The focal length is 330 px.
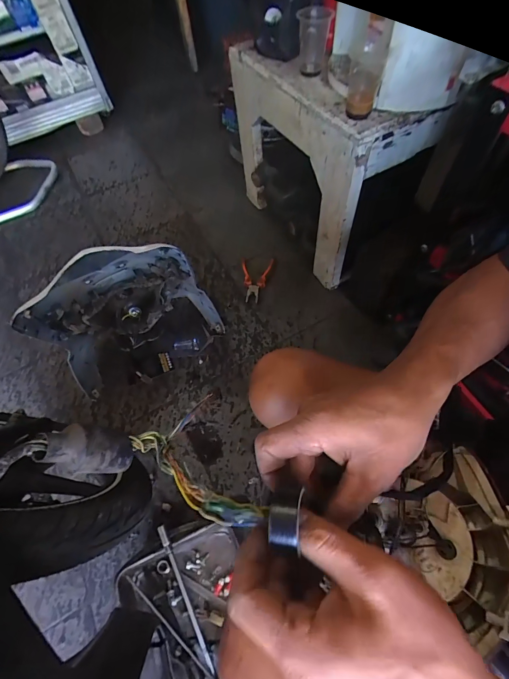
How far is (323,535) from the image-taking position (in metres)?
0.184

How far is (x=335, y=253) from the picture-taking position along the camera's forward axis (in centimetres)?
78.4

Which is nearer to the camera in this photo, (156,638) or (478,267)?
(478,267)

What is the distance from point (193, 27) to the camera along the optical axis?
1.405 meters

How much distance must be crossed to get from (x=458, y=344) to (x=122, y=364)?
77.3 centimetres

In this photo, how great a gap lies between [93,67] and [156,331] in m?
1.165

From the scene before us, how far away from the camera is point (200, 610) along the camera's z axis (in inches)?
23.57

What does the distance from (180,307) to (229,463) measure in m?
0.448

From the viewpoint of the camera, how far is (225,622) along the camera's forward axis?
58.7cm

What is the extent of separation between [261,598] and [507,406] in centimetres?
72.4

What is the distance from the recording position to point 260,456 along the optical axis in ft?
0.759

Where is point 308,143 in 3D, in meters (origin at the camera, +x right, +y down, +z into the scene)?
(0.106, -0.384, 0.641)

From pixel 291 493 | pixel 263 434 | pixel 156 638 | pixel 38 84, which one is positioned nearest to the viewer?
pixel 291 493

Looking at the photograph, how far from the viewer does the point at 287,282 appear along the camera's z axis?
951mm

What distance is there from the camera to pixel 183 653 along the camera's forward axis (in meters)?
0.556

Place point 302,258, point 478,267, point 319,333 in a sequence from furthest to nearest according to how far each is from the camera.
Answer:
1. point 302,258
2. point 319,333
3. point 478,267

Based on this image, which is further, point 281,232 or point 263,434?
point 281,232

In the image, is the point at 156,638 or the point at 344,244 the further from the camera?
the point at 344,244

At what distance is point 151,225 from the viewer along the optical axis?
1.114 meters

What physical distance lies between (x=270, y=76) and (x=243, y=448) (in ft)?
2.638

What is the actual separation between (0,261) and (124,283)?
615 millimetres

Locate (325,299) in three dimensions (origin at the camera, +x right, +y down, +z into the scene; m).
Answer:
(0.198, -0.111, 0.908)

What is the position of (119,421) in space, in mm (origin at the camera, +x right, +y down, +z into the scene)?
(-332, 202, 799)
